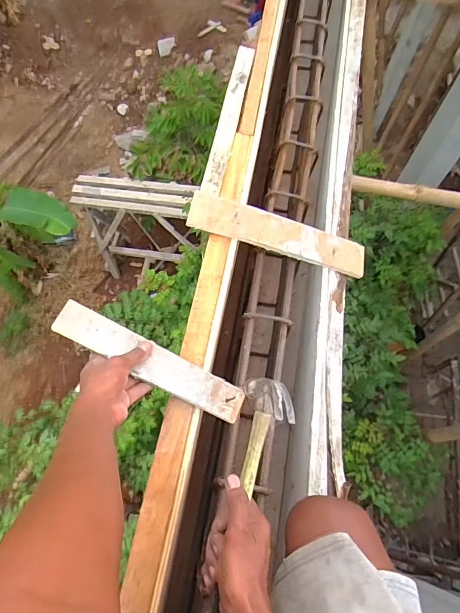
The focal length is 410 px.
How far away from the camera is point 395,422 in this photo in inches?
82.96

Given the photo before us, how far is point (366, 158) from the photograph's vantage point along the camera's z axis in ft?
6.610

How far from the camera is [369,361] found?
75.51 inches

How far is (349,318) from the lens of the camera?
1.879 metres

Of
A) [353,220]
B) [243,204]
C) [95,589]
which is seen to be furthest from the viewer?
[353,220]

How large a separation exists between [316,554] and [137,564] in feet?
0.765

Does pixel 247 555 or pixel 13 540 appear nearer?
pixel 13 540

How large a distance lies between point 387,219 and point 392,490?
140.4cm

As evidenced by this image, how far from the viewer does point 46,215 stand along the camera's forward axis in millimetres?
2304

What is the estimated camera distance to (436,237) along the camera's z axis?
217.9 centimetres

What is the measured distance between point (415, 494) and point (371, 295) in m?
1.080

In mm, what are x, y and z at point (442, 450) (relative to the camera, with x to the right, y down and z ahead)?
(1112, 754, 2147)

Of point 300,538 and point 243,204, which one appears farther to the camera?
point 243,204

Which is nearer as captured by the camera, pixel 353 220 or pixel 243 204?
pixel 243 204

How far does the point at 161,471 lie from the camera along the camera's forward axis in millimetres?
574

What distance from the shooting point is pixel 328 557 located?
1.500 ft

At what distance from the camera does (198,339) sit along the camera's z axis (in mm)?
652

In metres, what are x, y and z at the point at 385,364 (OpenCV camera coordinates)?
(0.709, 0.267, 1.874)

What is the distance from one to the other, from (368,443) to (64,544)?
72.92 inches

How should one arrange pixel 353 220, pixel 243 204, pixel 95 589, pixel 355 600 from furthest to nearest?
pixel 353 220, pixel 243 204, pixel 355 600, pixel 95 589

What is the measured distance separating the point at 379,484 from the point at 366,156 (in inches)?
65.93

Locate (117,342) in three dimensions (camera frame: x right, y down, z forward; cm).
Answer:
(-16.2, 5.2, 58.9)

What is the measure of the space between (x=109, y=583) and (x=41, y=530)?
5.6 cm
